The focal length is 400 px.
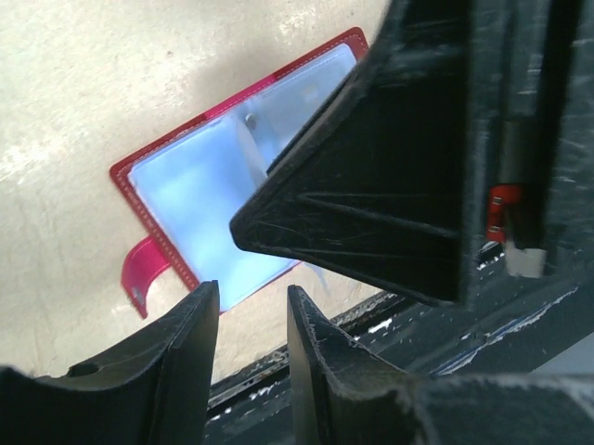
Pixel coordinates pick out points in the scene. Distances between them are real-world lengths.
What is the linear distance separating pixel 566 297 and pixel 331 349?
0.322 metres

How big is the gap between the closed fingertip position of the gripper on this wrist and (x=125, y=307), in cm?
10.9

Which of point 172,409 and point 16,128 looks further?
point 16,128

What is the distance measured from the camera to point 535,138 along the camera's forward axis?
9.7 cm

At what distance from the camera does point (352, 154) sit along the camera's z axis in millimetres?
110

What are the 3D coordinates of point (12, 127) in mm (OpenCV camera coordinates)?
(-136, -45, 181)

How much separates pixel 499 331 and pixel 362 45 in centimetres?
23.5

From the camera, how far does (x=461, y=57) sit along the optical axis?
0.271 ft

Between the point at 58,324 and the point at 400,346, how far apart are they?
22.0 centimetres

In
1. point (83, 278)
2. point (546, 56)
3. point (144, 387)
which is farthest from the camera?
point (83, 278)

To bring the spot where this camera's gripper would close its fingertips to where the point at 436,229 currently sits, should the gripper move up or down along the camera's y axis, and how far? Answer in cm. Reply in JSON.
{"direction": "up", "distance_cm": 2.4}

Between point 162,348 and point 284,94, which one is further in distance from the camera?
point 284,94

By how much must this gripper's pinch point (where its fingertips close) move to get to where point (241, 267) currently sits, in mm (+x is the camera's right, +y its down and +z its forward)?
(-15, 0, 82)

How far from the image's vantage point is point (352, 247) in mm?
127

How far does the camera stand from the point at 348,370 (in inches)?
2.91

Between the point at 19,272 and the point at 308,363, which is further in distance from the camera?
the point at 19,272

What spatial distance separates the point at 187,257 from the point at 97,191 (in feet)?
0.189

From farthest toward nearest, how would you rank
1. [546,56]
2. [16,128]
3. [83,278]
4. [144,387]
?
[83,278] → [16,128] → [546,56] → [144,387]

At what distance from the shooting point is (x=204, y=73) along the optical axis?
206 millimetres

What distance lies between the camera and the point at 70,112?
0.188 metres

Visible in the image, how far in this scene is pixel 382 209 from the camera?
0.115 metres

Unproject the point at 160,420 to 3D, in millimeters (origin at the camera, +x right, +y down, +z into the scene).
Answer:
(-24, 34, 67)

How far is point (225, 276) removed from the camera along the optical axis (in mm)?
227

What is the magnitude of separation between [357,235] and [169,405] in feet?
0.239

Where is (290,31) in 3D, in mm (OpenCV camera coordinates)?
(-4, -104, 217)

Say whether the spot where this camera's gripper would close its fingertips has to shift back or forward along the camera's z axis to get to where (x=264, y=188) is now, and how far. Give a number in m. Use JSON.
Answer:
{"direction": "back", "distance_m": 0.019}

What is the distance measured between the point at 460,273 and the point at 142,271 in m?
0.158
